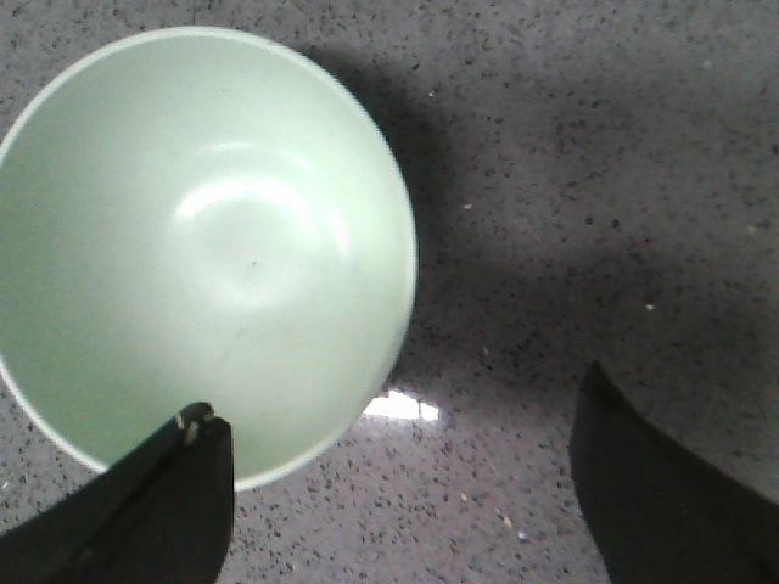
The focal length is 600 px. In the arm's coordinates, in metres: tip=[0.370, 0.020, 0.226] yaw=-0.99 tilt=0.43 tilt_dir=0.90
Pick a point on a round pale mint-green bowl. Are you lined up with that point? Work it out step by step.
Round pale mint-green bowl: pixel (207, 224)
Where the gripper would land: (440, 377)
Gap right in the image: about -0.088 m
Gap up in the image: about 0.060 m
Image right, in the arm's axes = (cos(yaw), sin(yaw)) = (cos(-0.99), sin(-0.99)) = (0.549, -0.836)
Image up, in the arm's axes = (-sin(yaw), cos(yaw)) = (0.836, 0.549)
Move = gap right * image right + gap up * image up = -0.088 * (0.549, -0.836) + 0.060 * (0.836, 0.549) = (0.002, 0.107) m
Goal = tip + move = (0.370, 0.020) + (0.002, 0.107) = (0.372, 0.127) m
Distance to move = sqrt(0.002^2 + 0.107^2) = 0.107 m
Lined up (within 0.02 m)? 0.107 >= 0.02, so no
